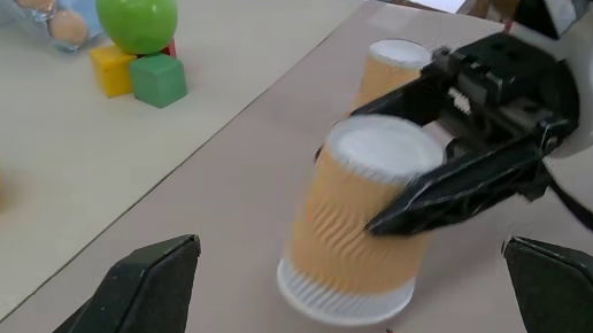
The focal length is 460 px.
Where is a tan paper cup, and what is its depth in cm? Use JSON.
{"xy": [359, 223], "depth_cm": 20.8}
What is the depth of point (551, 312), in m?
0.084
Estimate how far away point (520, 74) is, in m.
0.206
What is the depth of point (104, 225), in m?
0.335
